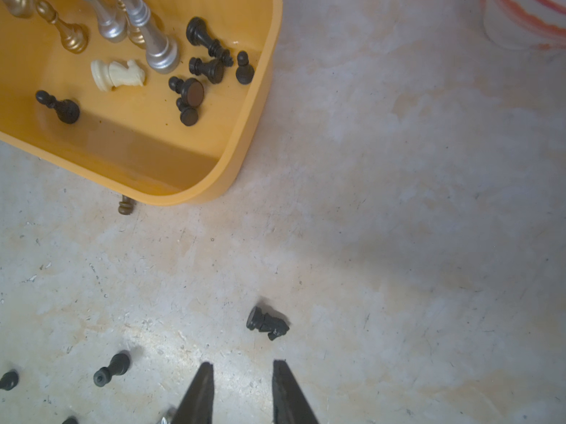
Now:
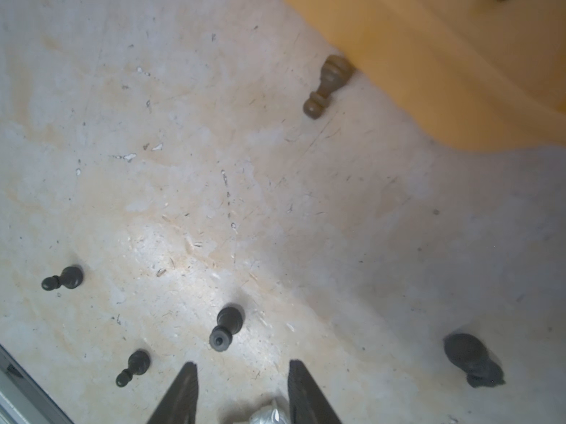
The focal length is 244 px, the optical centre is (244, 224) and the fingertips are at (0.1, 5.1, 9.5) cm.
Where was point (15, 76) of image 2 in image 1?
out of view
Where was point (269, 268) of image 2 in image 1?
[135, 314]
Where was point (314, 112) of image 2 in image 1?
[126, 212]
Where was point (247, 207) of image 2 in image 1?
[110, 280]
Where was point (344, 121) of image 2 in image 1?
[146, 209]
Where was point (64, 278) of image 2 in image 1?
[2, 383]
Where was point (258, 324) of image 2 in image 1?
[140, 358]
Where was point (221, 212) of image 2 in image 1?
[96, 290]
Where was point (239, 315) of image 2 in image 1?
[126, 357]
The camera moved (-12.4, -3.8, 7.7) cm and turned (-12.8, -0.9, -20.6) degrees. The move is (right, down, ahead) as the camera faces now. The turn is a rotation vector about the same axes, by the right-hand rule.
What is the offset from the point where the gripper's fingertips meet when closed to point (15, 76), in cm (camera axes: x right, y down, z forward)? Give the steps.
Same point in image 1: out of view, so can't triangulate
Depth ≈ 17.8 cm
Right of the camera ≈ -16.8 cm
Down from the camera ≈ -10.2 cm
Offset = (right, down, depth) - fingertips = (-16.8, -10.2, 17.8) - (0.1, 5.1, 9.5) = (-16.9, -15.3, 8.3) cm
Between the fingers? no
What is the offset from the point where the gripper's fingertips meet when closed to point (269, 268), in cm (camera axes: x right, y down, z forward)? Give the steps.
Same point in image 1: (135, 314)
Lens distortion: small
Corrected for the turn = (135, 314) rotated by (12.8, 0.9, 20.6) degrees = (129, 216)
Parallax in x = 129 - 269 = -140 px
Pixels from centre = 129 - 244 = -115 px
Depth = (focal length · move right - pixels from centre · move ahead) / parallax = (244 · (-12.4) - (-115) · 7.7) / (-140) = (-3025.6 - (-885.5)) / (-140) = -2140.1 / (-140) = 15.3 cm
Right of the camera ≈ 1.6 cm
Down from the camera ≈ 2.5 cm
Offset = (right, down, depth) - fingertips = (1.6, 2.5, 15.3) - (0.1, 5.1, 9.5) = (1.5, -2.6, 5.8) cm
Between the fingers? no
